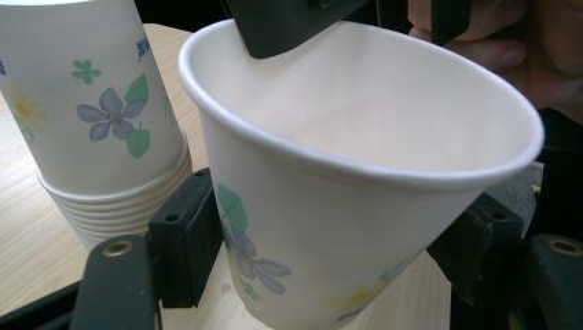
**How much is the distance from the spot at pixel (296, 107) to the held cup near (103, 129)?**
Around 84 mm.

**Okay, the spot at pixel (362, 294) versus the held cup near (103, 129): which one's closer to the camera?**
The spot at pixel (362, 294).

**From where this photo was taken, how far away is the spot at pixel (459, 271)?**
Around 76 mm.

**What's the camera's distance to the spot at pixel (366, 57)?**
Around 89 mm.

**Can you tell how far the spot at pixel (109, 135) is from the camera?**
Around 123 mm.

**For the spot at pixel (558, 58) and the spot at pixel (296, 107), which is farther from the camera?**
The spot at pixel (558, 58).

